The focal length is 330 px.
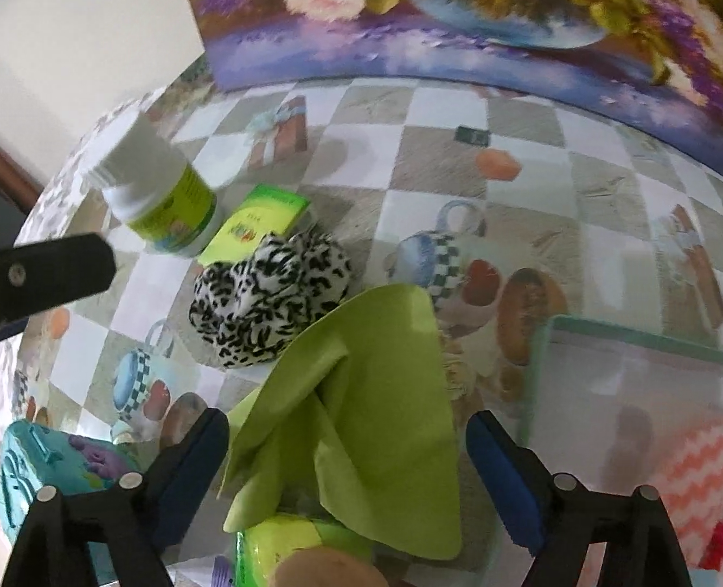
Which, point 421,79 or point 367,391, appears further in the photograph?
point 421,79

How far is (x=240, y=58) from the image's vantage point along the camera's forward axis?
0.905 feet

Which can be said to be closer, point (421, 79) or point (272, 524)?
point (272, 524)

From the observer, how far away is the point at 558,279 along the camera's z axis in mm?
160

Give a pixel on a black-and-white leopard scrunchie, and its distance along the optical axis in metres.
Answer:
(269,295), 0.136 metres

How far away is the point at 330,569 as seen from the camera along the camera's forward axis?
90 mm

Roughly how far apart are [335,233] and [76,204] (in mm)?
371

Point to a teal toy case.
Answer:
[40,474]

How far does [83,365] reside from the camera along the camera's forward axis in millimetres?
191

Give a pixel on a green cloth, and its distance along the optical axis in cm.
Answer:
(366,414), 15.0 cm

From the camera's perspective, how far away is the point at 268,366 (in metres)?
0.169

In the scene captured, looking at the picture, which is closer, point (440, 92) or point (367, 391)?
point (367, 391)

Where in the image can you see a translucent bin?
[653,425]

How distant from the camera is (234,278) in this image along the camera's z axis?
0.146 meters

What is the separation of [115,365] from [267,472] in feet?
0.514

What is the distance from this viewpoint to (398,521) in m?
0.122

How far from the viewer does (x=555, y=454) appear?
123 millimetres

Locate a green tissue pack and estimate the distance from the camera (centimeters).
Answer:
(255, 222), 18.2 centimeters

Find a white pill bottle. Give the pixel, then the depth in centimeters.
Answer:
[160, 198], 16.1 centimeters

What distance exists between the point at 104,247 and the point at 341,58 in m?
0.284

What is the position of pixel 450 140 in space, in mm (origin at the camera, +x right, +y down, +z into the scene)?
(64, -110, 215)

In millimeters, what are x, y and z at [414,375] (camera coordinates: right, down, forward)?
(26, 39, 155)

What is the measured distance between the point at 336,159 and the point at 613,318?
205mm
